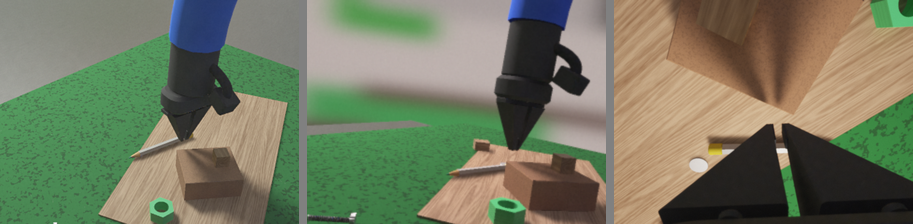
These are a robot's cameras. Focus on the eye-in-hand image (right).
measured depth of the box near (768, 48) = 3.8 in
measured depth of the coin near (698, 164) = 6.7 in
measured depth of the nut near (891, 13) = 4.3 in
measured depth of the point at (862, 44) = 5.2 in
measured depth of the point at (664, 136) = 6.1 in
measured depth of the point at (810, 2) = 3.4 in
